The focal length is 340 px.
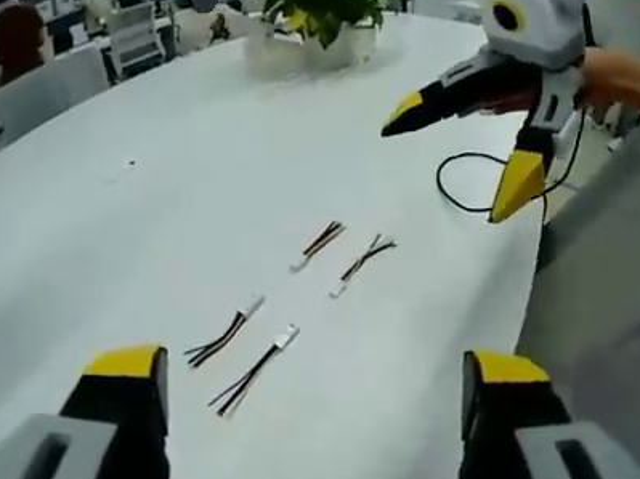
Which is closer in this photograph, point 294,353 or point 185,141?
point 294,353

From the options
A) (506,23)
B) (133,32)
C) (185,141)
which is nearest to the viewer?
(506,23)

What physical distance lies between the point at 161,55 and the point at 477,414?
3.65 m

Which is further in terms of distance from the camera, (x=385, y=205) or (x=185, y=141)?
(x=185, y=141)

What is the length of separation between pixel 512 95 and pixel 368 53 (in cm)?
62.0

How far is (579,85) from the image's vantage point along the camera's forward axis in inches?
6.92

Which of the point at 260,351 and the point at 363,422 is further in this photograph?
the point at 260,351

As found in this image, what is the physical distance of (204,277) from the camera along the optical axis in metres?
0.33

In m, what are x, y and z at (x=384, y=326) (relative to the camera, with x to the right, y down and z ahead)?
(0.055, 0.076, 0.286)

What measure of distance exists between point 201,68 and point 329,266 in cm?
86.4

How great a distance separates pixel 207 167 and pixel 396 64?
61.8cm

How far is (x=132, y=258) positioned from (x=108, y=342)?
111 mm

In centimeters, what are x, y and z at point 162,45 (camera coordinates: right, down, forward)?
(-161.4, -189.7, 274.2)

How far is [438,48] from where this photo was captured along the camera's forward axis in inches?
37.48

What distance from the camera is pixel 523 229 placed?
0.35 metres

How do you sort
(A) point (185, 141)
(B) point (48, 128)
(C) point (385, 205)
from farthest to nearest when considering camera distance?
(B) point (48, 128), (A) point (185, 141), (C) point (385, 205)

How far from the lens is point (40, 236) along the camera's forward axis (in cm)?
37.8

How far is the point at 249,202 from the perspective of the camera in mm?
413

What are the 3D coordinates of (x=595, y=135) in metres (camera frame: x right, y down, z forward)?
(2.439, -0.812, 2.142)

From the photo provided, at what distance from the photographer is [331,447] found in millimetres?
213

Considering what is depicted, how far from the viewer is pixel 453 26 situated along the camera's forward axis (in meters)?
1.34

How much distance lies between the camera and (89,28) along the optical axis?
3.14 meters

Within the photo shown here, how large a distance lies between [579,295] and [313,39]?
2.456 feet
